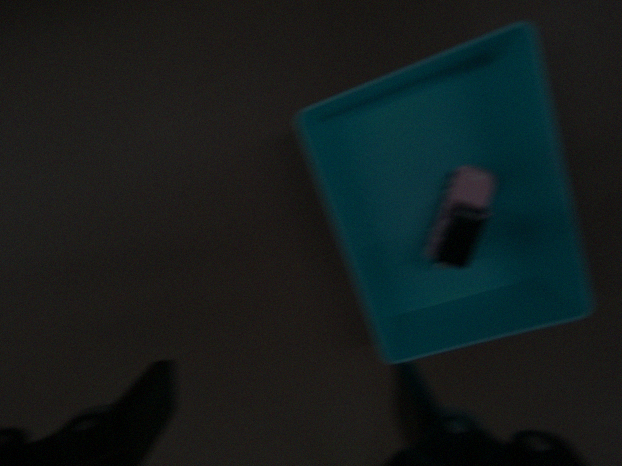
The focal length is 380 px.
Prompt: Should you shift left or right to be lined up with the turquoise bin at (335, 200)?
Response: right

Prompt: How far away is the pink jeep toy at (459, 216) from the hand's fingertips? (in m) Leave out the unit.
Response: 0.348

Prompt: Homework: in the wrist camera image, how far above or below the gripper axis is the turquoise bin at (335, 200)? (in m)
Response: 0.066 up

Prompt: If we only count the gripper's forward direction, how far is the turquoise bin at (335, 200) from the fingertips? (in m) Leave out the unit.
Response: 0.310

